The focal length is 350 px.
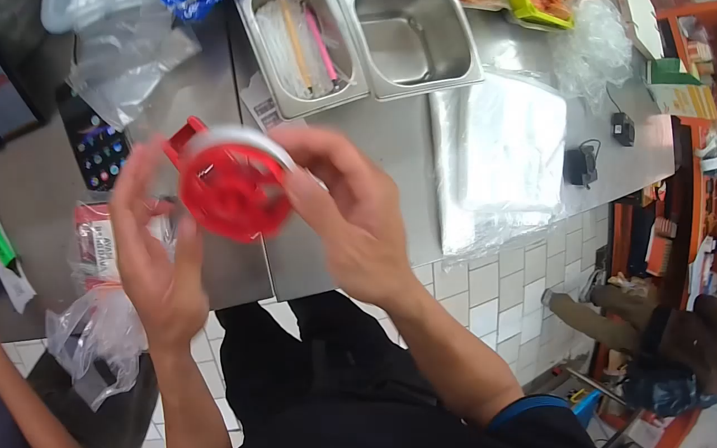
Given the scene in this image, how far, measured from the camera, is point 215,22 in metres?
0.431

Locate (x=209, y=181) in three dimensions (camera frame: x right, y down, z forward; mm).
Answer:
(-93, -27, 200)

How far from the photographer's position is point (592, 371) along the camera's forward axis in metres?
2.047

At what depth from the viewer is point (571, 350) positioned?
6.096 ft

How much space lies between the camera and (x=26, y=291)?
31.2 centimetres

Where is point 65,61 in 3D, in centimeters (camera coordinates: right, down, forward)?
(-37.4, -21.8, 29.0)

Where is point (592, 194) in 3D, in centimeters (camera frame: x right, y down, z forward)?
(54.9, -6.7, 66.3)

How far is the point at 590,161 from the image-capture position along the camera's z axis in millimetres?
592

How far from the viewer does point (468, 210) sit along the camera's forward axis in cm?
52.3

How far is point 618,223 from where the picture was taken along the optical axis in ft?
5.591

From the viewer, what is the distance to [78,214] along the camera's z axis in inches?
11.37

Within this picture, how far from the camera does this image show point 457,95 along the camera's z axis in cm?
49.4

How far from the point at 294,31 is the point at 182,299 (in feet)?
1.075

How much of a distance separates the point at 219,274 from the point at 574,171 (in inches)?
28.64
